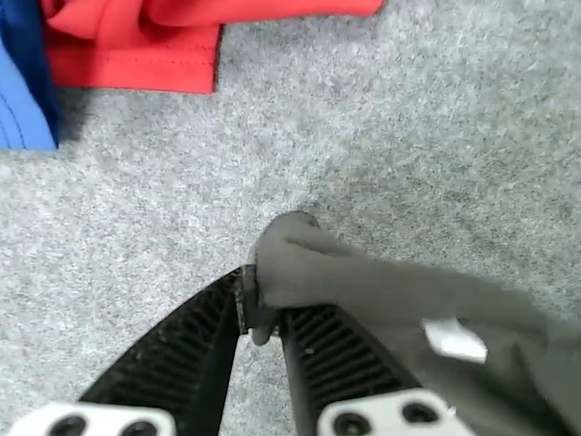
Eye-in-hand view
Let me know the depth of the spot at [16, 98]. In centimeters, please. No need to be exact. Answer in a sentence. In camera coordinates, the spot at [16, 98] has a depth of 15 cm.
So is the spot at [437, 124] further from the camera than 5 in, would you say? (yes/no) yes
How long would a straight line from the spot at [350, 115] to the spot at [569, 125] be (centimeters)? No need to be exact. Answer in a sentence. A straight line from the spot at [350, 115] to the spot at [569, 125] would be 9 cm long.
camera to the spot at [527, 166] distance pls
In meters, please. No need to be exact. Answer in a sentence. Along the camera's viewing axis, the spot at [527, 166] is 0.18 m out.
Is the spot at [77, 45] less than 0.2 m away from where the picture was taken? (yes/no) yes
